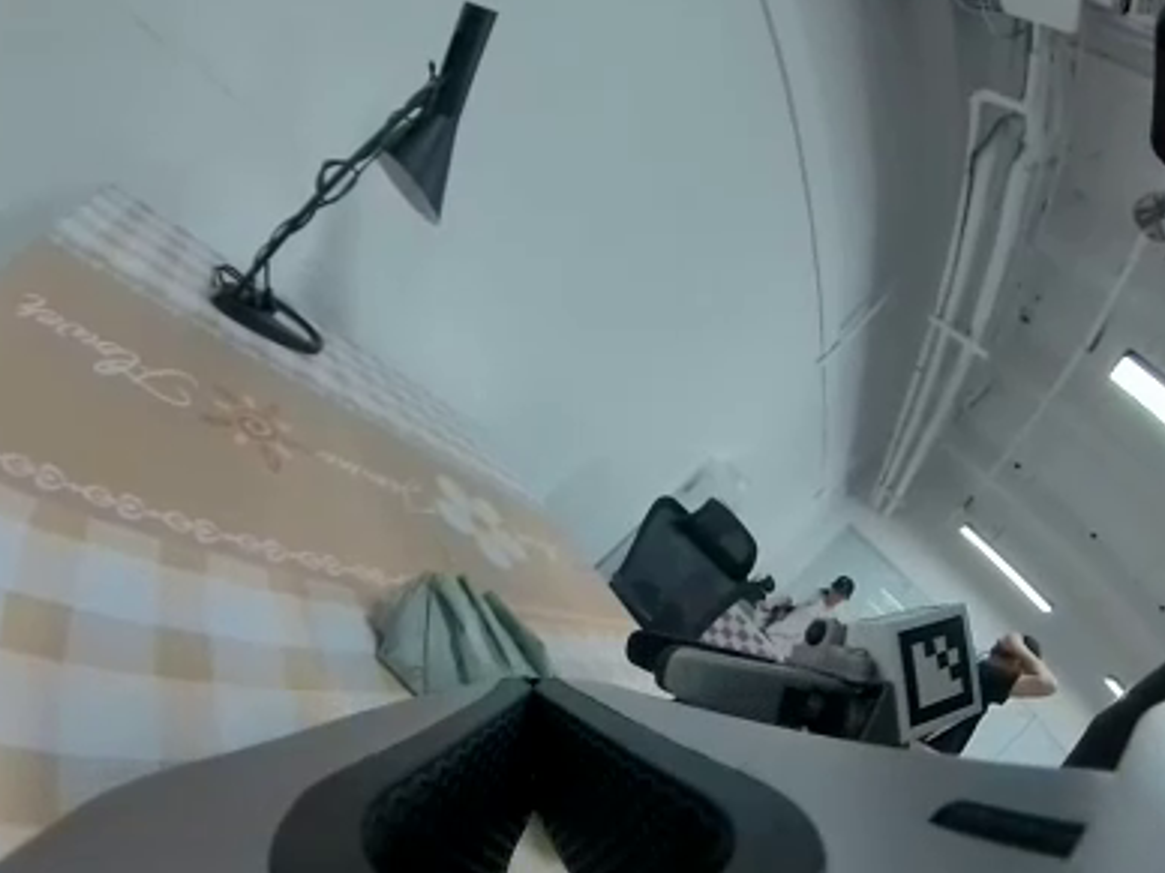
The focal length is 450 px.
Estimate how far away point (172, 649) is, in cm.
17.8
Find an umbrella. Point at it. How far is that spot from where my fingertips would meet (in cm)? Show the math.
Where the fingertips would meet: at (562, 656), depth ≈ 11.0 cm
Umbrella: at (451, 631), depth ≈ 28.1 cm
Forward = object depth - fingertip depth = 28.1 - 11.0 = 17.1 cm
Right of the fingertips ≈ -5.9 cm
Down from the fingertips ≈ 6.6 cm
Total distance = √(forward² + right² + down²) = √(17.1² + (-5.9)² + 6.6²) = 19.3 cm
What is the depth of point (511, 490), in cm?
89.3
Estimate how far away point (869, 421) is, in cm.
280.9
